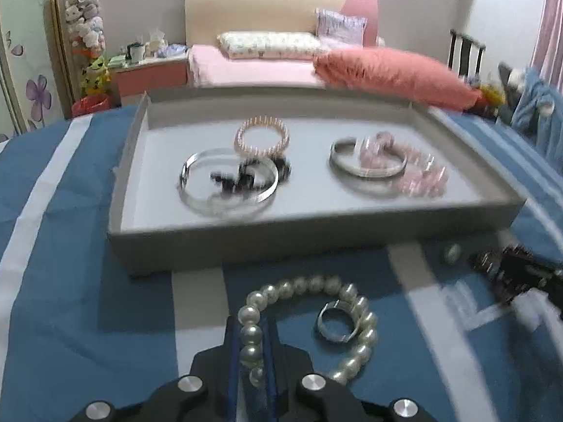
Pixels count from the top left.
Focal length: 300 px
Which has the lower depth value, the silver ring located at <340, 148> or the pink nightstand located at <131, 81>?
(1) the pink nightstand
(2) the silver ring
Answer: 2
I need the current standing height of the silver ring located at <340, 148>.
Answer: 15mm
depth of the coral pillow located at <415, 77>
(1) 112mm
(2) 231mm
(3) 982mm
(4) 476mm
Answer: 3
